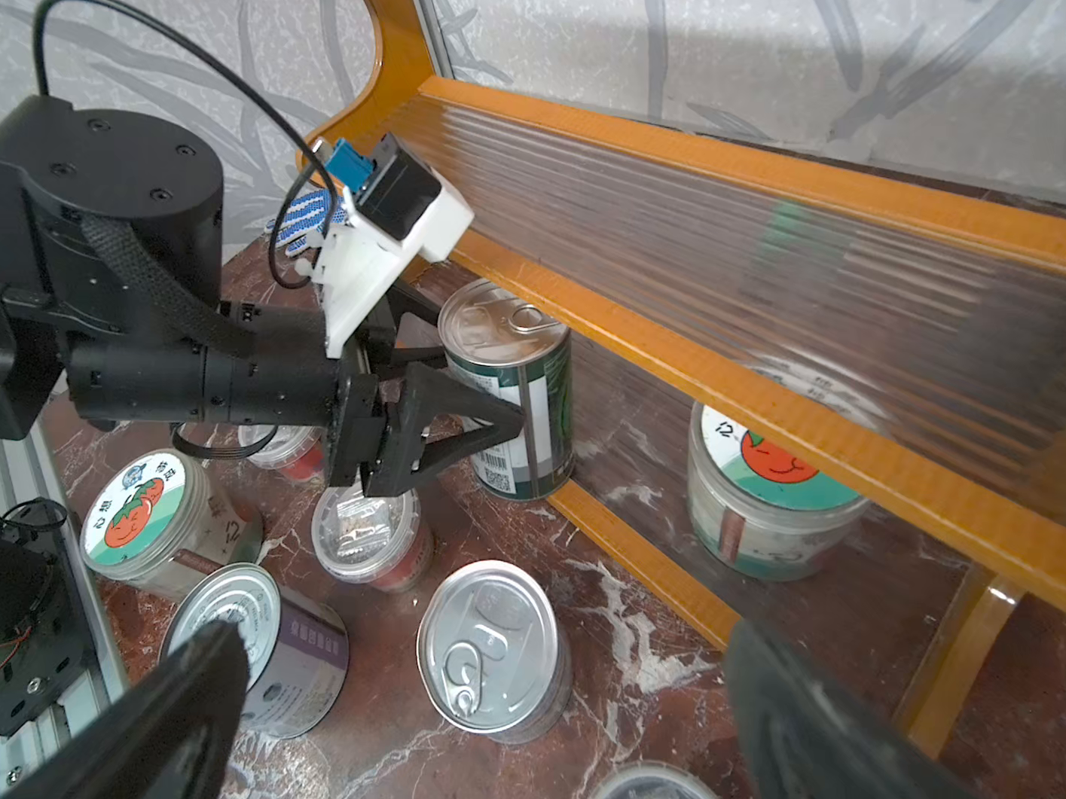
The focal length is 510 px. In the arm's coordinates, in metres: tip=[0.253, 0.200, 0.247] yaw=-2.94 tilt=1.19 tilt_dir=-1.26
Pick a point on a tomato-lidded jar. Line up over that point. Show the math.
Tomato-lidded jar: at (771, 492)
Where the gripper would land: (608, 762)
Error right in the picture: about 0.094 m
Error up in the picture: about 0.082 m
Picture right, in the arm's axes = (cos(yaw), sin(yaw)) = (cos(-2.94), sin(-2.94)) = (-0.980, -0.200)
Picture up, in the arm's axes = (-sin(yaw), cos(yaw)) = (0.200, -0.980)
Move = error right * picture right + error up * picture up = 0.094 * (-0.980, -0.200) + 0.082 * (0.200, -0.980) = (-0.076, -0.099) m
New position = tip + move = (0.253, 0.200) + (-0.076, -0.099) = (0.177, 0.101) m
Distance to move = sqrt((-0.076)^2 + (-0.099)^2) = 0.125 m
Already lined up (within 0.02 m)? 0.125 >= 0.02, so no
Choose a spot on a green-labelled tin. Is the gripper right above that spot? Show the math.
Green-labelled tin: at (520, 373)
Where the gripper would land: (608, 762)
Error right in the picture: about -0.011 m
Error up in the picture: about 0.145 m
Picture right, in the arm's axes = (cos(yaw), sin(yaw)) = (cos(-2.94), sin(-2.94)) = (-0.980, -0.200)
Picture up, in the arm's axes = (-sin(yaw), cos(yaw)) = (0.200, -0.980)
Move = error right * picture right + error up * picture up = -0.011 * (-0.980, -0.200) + 0.145 * (0.200, -0.980) = (0.040, -0.140) m
New position = tip + move = (0.253, 0.200) + (0.040, -0.140) = (0.293, 0.060) m
Distance to move = sqrt(0.040^2 + (-0.140)^2) = 0.146 m
Lined up (within 0.02 m)? 0.146 >= 0.02, so no
